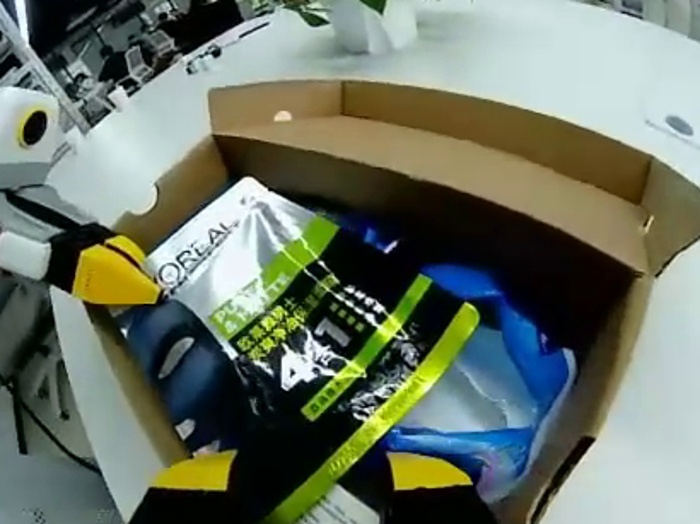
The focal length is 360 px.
**Which has the larger distance to the camera, point (309, 371) or point (11, 313)?**
point (11, 313)

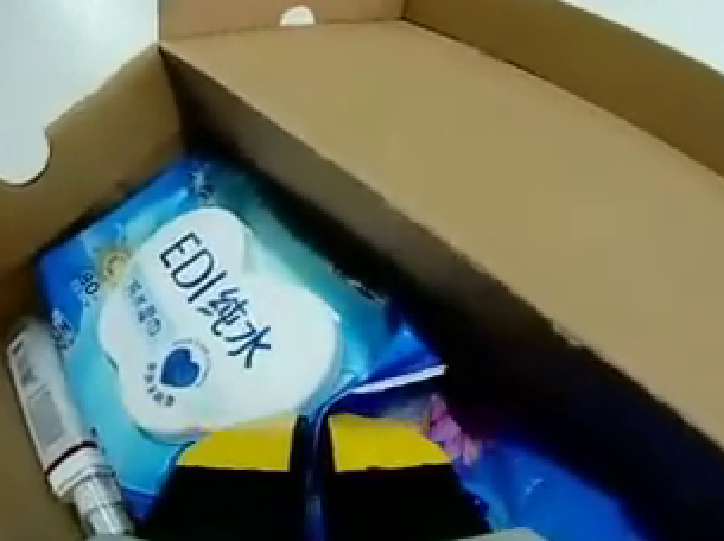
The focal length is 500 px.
**Which has the larger distance to the camera, point (41, 3) or point (98, 98)?**
point (41, 3)

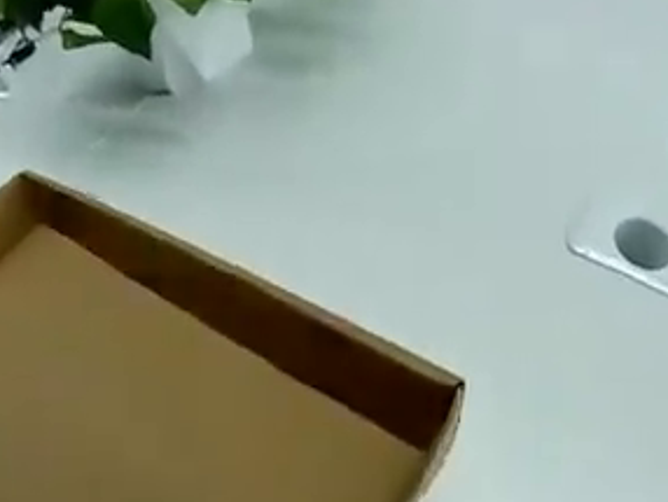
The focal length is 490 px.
**Which has the larger distance to the camera, point (195, 197) or point (648, 386)?**
point (195, 197)

